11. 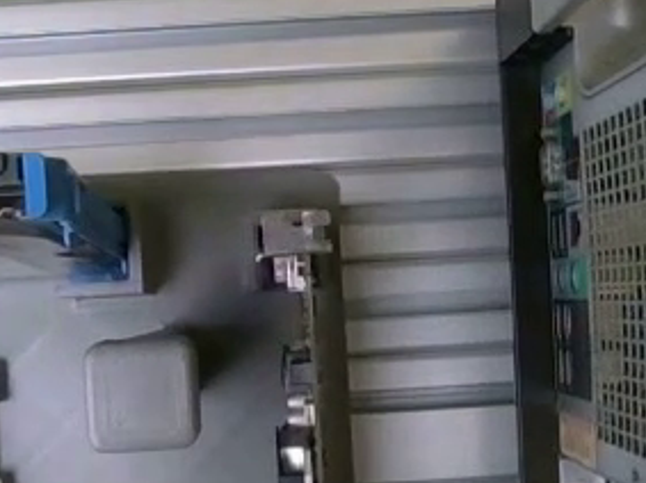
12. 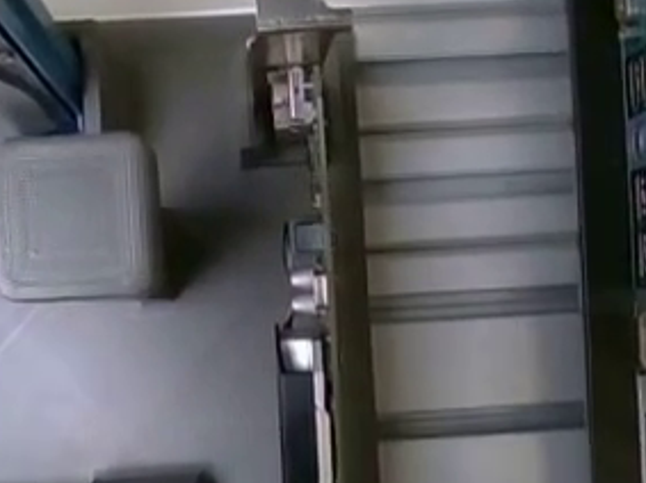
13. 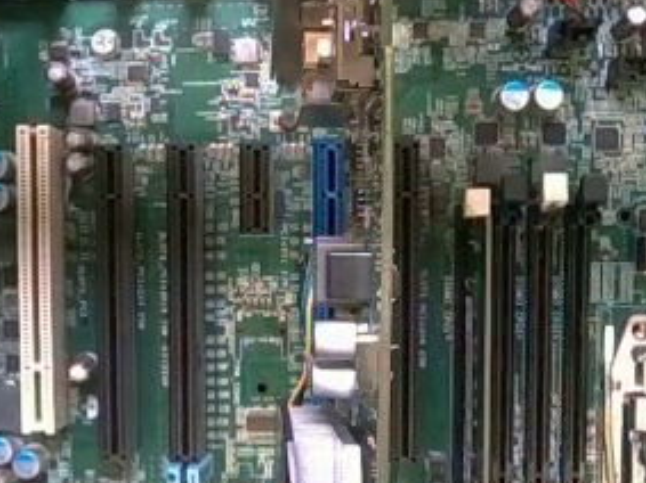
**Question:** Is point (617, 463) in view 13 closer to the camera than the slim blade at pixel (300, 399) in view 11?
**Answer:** yes

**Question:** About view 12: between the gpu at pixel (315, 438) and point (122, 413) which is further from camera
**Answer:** point (122, 413)

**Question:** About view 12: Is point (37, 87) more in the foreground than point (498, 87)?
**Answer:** yes

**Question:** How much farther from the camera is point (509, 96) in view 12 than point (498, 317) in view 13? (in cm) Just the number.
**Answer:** 5.4

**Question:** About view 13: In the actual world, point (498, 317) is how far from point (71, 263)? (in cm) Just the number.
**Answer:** 12.2

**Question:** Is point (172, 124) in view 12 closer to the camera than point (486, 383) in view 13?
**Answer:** no

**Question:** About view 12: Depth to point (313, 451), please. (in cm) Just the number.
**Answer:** 22.0

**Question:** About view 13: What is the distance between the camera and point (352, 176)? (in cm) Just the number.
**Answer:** 24.7

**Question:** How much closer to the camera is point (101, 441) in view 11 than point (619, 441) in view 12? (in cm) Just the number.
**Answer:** 5.8

